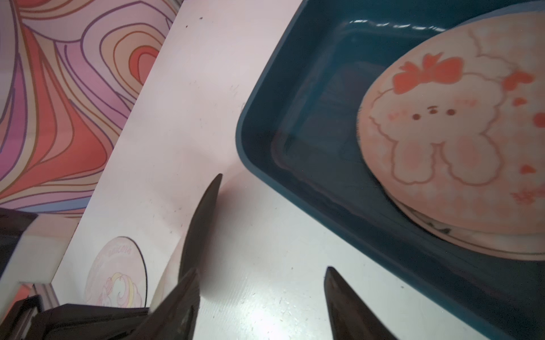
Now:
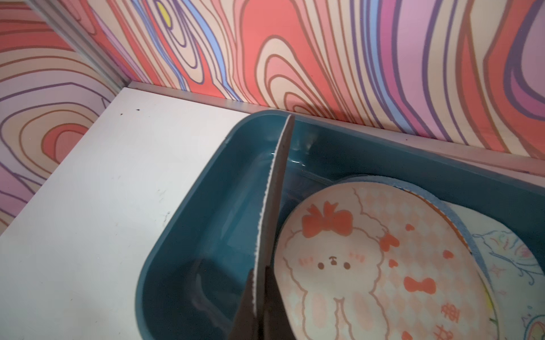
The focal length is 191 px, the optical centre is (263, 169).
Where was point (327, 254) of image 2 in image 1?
[425, 105]
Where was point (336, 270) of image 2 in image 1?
[436, 118]
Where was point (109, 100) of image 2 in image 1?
[171, 20]
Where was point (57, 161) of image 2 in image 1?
[141, 83]
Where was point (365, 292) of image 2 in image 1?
[474, 134]
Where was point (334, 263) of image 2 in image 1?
[434, 112]
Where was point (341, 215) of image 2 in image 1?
[447, 63]
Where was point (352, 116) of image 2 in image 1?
out of view
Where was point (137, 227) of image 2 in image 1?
[218, 119]
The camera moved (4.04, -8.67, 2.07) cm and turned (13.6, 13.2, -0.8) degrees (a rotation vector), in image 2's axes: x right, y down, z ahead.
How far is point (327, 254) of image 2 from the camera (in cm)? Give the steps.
Same point in image 1: (425, 105)
Lens distortion: small, but non-square pixels can throw off triangulation
Estimated depth ≈ 19.1 cm
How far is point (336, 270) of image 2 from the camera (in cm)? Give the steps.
Same point in image 1: (436, 118)
Lens distortion: small, but non-square pixels can throw off triangulation
Estimated depth ≈ 18.4 cm
